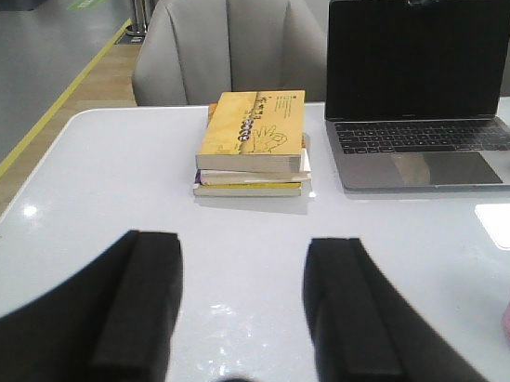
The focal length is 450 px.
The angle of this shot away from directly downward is 53°.
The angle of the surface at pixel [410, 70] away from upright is 9°.
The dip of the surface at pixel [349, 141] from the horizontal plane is 1°.
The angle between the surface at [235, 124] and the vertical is 87°.
